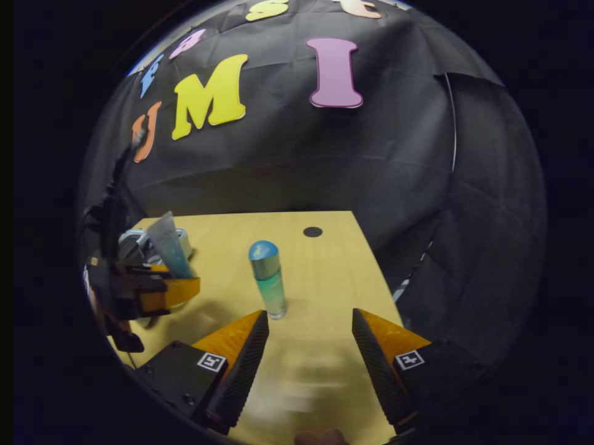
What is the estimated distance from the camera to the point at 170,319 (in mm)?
319

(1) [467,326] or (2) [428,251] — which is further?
(2) [428,251]

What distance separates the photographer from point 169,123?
61.5 cm

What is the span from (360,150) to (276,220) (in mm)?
403

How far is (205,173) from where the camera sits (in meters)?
0.717

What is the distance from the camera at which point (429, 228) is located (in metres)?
0.794

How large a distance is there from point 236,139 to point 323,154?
310mm

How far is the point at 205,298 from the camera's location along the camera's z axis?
384 mm

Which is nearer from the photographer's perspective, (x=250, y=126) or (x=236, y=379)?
(x=236, y=379)

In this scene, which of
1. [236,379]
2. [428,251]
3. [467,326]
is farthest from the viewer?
[428,251]

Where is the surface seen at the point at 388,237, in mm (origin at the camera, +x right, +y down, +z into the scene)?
(398, 67, 818)

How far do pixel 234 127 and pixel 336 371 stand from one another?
805 mm

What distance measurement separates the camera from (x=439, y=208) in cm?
72.9

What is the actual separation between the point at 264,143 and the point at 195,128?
29.4 centimetres

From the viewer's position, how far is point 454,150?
0.597 metres

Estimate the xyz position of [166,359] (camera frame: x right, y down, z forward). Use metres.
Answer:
(-0.062, 0.069, 0.057)

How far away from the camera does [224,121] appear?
61.5 cm

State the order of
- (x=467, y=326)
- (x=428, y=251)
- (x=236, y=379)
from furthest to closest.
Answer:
1. (x=428, y=251)
2. (x=467, y=326)
3. (x=236, y=379)

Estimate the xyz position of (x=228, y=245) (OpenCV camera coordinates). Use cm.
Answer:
(-20.6, 7.4, 58.1)

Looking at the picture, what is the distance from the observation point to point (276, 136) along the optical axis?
0.630m

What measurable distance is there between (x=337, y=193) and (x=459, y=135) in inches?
23.82

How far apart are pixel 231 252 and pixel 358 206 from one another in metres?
0.494

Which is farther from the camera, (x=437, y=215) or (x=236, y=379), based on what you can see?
(x=437, y=215)
